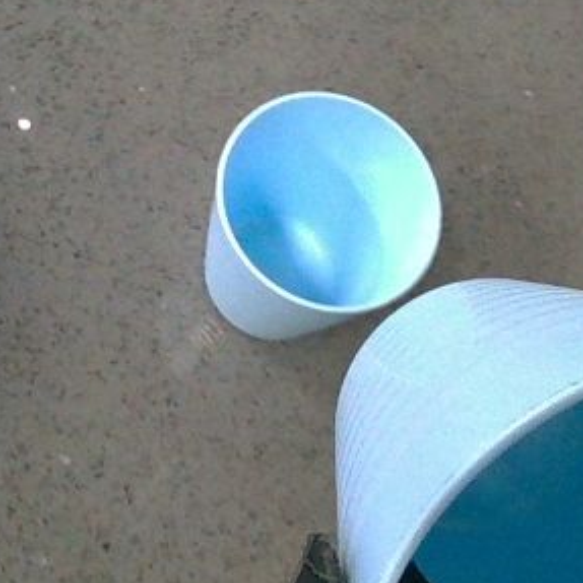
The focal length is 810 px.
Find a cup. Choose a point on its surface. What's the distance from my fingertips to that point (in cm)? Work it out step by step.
Where the fingertips would meet: at (346, 554), depth: about 10.0 cm
Cup: at (326, 220), depth: about 31.9 cm
Forward = object depth - fingertip depth = 31.9 - 10.0 = 21.9 cm
Right of the fingertips: about 0.9 cm
Down from the fingertips: about -8.3 cm
Total distance = sqrt(forward^2 + right^2 + down^2) = sqrt(21.9^2 + 0.9^2 + (-8.3)^2) = 23.4 cm
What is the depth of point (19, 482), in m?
0.29
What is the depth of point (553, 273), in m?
0.38
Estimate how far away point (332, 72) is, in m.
0.36
